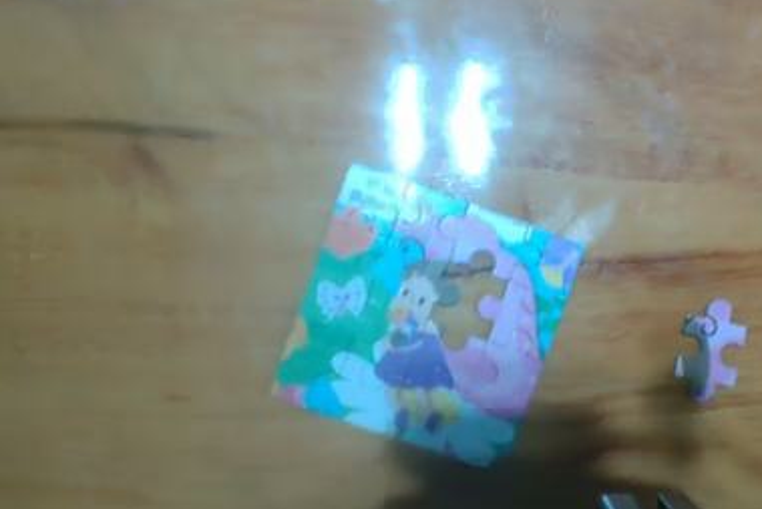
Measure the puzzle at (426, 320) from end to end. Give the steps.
Physical span ≈ 12.0 cm
Opposite edges: (386, 436), (468, 205)
Span in pixels = √((468 − 386)² + (436 − 205)²) = 245 px
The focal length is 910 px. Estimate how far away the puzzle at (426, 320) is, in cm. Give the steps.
Distance from the camera = focal length × physical span / span in pixels = 910 × 12.0 / 245 = 44.6 cm
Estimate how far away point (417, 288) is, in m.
0.441
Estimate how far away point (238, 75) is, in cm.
43.2
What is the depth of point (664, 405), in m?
0.454
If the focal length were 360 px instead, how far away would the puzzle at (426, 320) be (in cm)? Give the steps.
Distance from the camera = focal length × physical span / span in pixels = 360 × 12.0 / 245 = 17.6 cm
